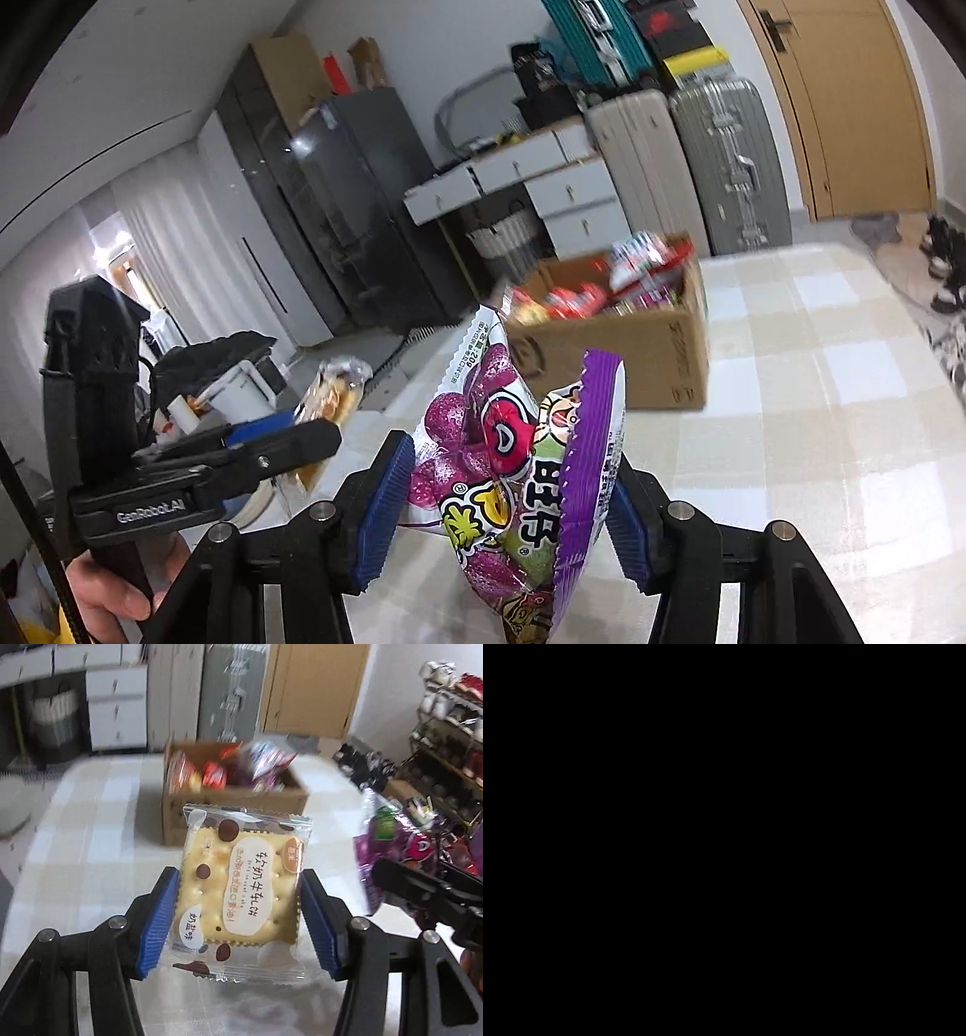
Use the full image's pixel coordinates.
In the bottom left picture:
Q: Compute the depth of the checked table at (89, 812) in camera coordinates. Give it in centimetres.
A: 44.0 cm
Q: Compute the depth of the yellow cracker at (242, 900) in camera coordinates. Give it in centimetres.
A: 12.0 cm
Q: Compute the depth of the spot at pixel (298, 715) in camera coordinates. Give it in centimetres.
A: 227.0 cm
Q: Compute the depth of the spot at pixel (317, 929) in camera coordinates. Give it in centimetres.
A: 9.4 cm
Q: Compute the depth of the spot at pixel (132, 678) in camera coordinates. Give it in centimetres.
A: 122.1 cm
